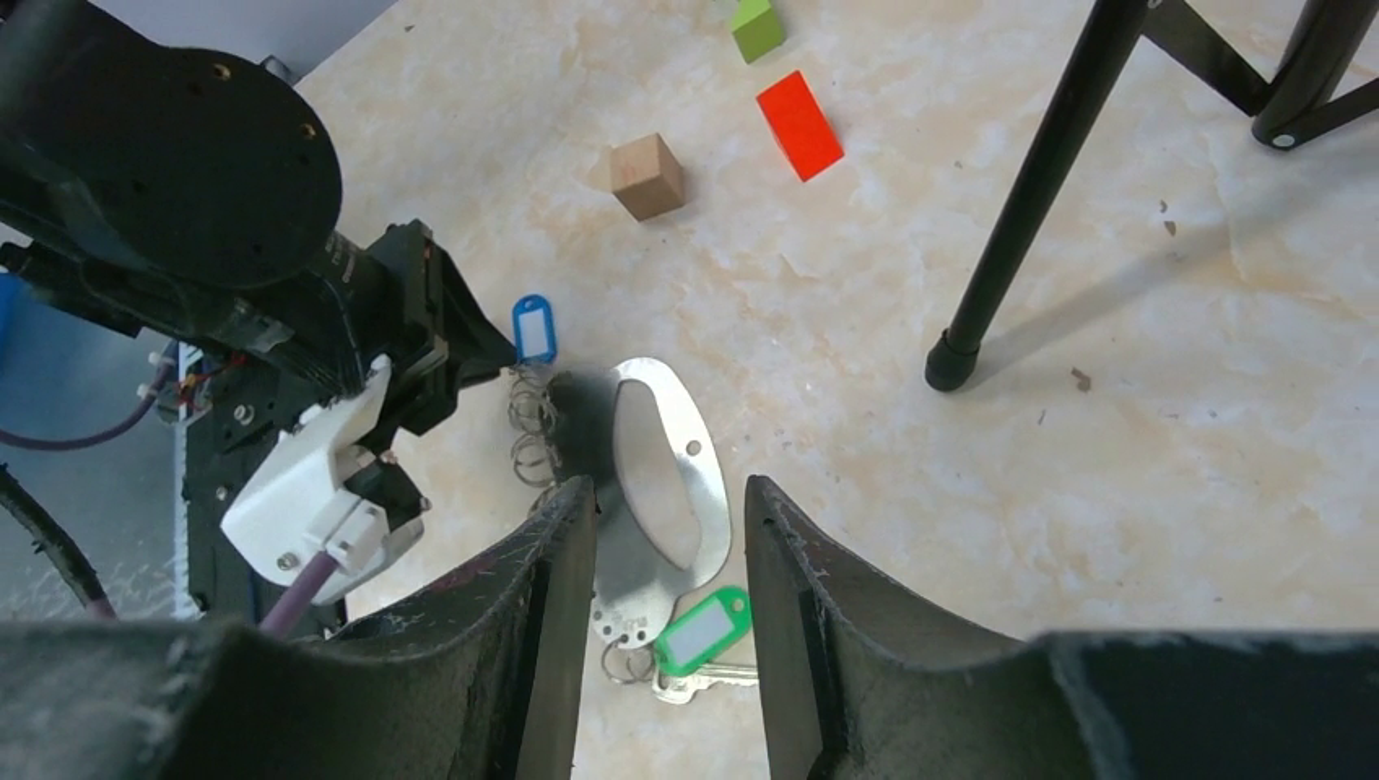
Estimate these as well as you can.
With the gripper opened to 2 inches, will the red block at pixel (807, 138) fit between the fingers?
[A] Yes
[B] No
A
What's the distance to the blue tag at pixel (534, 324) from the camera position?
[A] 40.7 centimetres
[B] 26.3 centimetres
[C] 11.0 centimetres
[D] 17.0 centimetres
A
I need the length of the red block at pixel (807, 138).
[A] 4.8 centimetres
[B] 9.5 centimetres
A
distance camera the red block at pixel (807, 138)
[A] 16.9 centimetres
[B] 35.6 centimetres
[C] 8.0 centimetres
B
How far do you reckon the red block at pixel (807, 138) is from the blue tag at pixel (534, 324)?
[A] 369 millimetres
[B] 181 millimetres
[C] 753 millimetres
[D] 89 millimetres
B
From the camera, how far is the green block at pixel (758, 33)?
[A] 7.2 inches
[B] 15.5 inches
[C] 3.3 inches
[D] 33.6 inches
B
